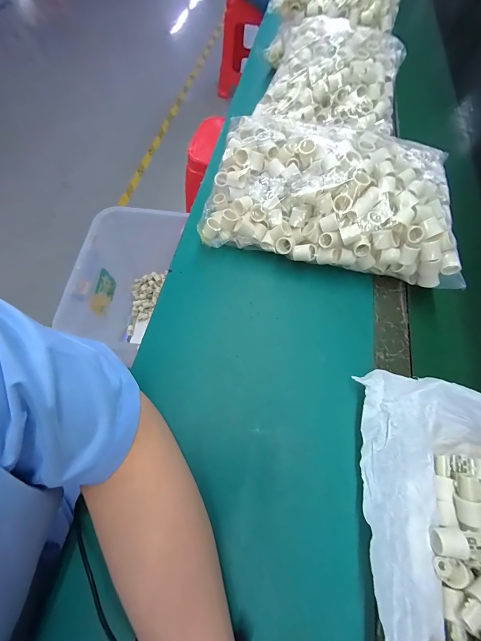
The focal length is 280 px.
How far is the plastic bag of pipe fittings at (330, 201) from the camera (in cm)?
41.4
